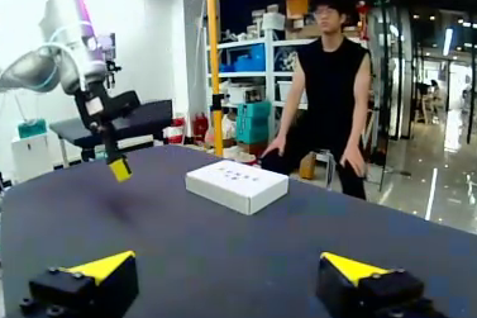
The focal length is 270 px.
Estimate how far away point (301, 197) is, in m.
0.594
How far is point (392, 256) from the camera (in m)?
0.350
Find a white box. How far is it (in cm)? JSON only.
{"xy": [241, 188], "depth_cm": 55.4}
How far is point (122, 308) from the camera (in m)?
0.102
